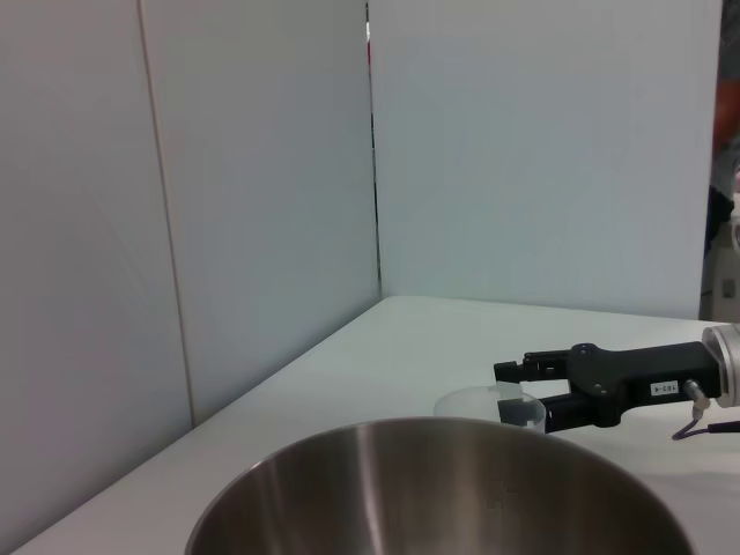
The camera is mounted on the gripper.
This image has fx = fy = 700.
(1) Determine whether the spot at <389, 461> or the spot at <132, 178> is closer to the camera.
Solution: The spot at <389, 461>.
(2) Depth reading at the spot at <637, 207>? Report lengths in centimetres.
Solution: 81 cm.
(3) Camera-wise, the spot at <75, 311> or the spot at <700, 268>, which is closer?
Solution: The spot at <75, 311>.
(4) If I drew a straight line from the spot at <389, 461> to the spot at <132, 178>, how long would it be? Report lengths in centimetres.
Solution: 30 cm.
(5) what is distance of the spot at <427, 17> to the camera
Report lengths in centimetres.
Solution: 84 cm.
(6) Camera-to-spot at <466, 123> range? Report lengths in centimetres.
Solution: 86 cm.
(7) For the log: distance between the spot at <466, 123> and the spot at <427, 17>? Report lengths in centimetres.
Solution: 13 cm.
